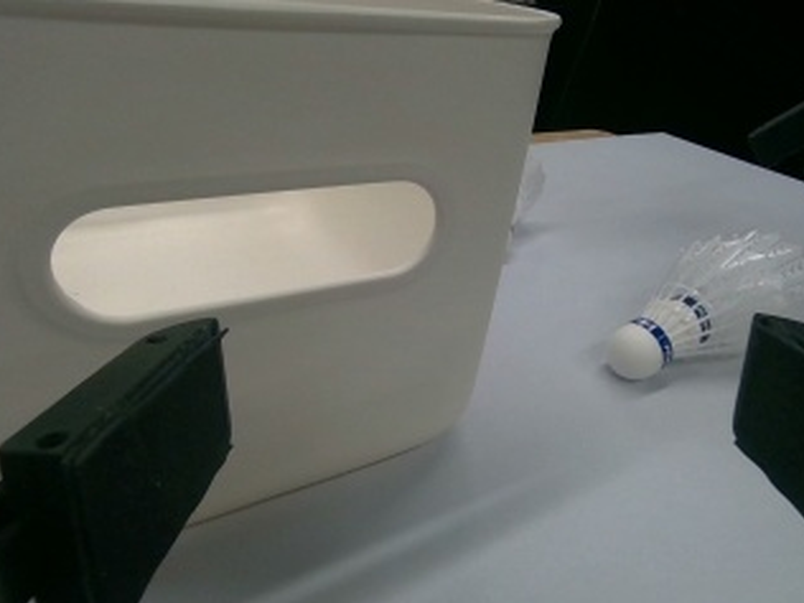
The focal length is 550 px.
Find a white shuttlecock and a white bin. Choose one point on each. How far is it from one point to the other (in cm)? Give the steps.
White shuttlecock: at (746, 273), depth ≈ 26.8 cm
White bin: at (72, 108), depth ≈ 9.4 cm
Offset across the image ≈ 21.9 cm
Depth offset = 26.8 - 9.4 = 17.4 cm
Straight-line distance = √(offset across the image² + depth offset²) = √(21.9² + 17.4²) = 28.0 cm
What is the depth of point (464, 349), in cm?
18.7
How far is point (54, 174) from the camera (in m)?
0.10
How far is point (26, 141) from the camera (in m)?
0.09
